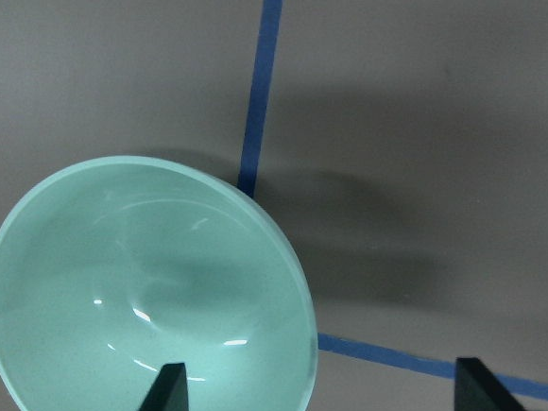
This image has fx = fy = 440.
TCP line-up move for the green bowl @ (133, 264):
left by 0.094 metres, then up by 0.021 metres
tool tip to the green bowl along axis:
0.078 metres
